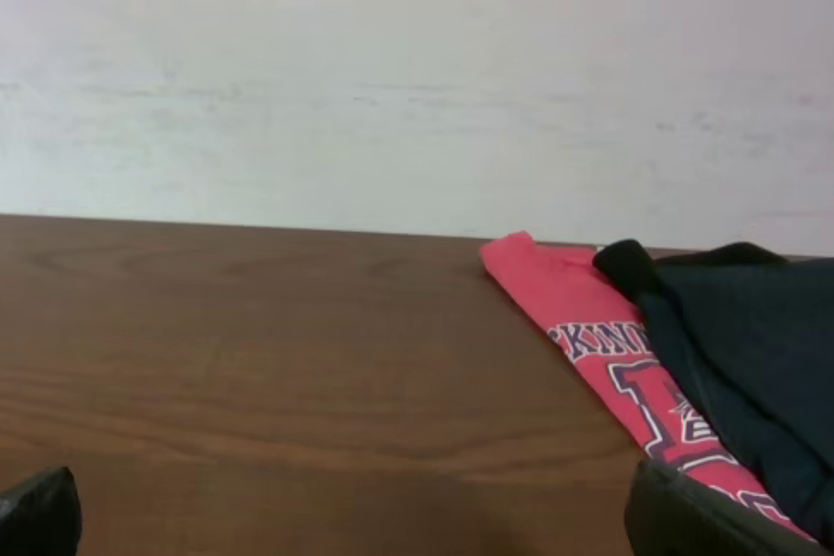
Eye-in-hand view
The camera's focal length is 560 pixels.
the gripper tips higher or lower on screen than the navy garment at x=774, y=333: lower
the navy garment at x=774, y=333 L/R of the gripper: right
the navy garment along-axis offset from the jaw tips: 27.3 cm
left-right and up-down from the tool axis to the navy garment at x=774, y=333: 29.6 cm to the right and 10.6 cm down
